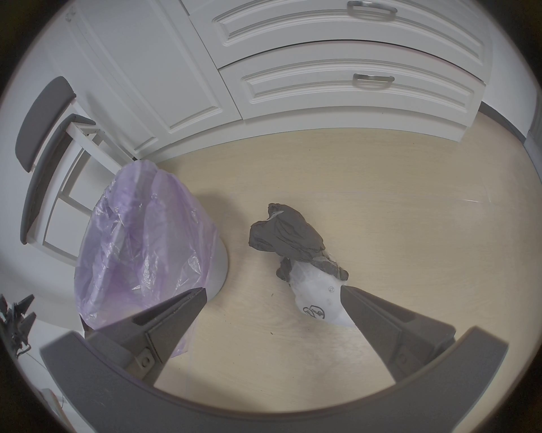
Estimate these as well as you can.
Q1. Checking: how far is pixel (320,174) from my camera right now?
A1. 0.35 metres

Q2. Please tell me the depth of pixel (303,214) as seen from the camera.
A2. 0.31 metres

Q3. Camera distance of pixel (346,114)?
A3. 0.35 metres

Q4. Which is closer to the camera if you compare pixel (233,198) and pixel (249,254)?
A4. pixel (249,254)

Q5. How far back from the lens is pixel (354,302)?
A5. 0.07 metres

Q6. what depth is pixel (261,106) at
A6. 0.38 metres

